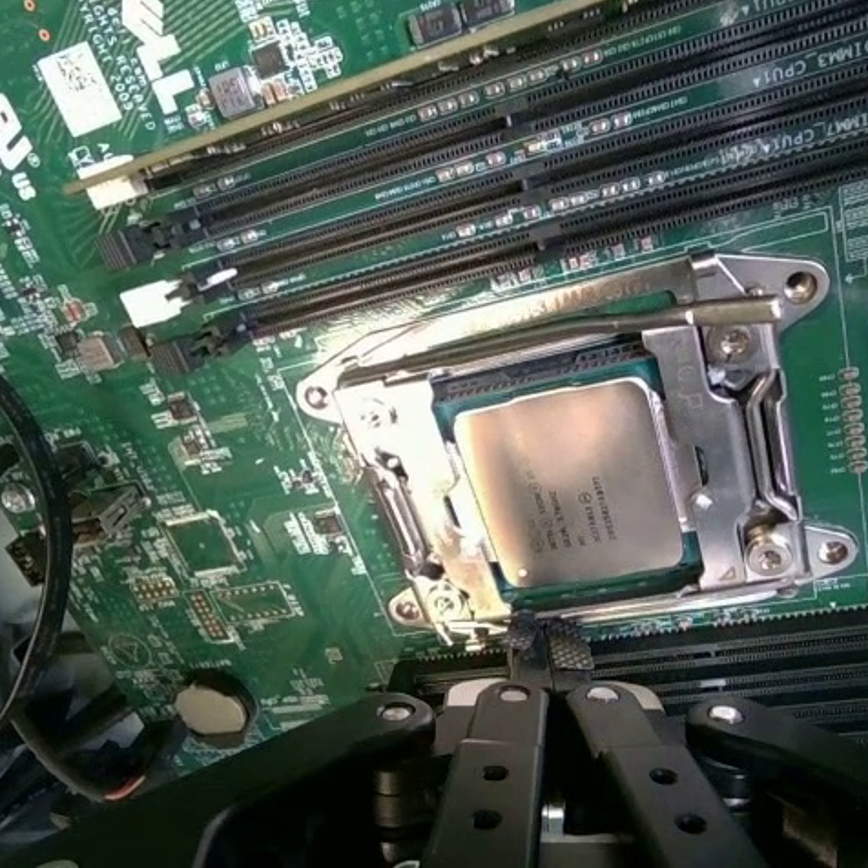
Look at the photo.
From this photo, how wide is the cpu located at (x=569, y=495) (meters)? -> I'd say 0.038m.
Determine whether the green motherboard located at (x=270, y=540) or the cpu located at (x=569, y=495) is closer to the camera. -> That's the cpu.
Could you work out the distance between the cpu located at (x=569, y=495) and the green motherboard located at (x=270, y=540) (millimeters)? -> Best guess: 74mm.
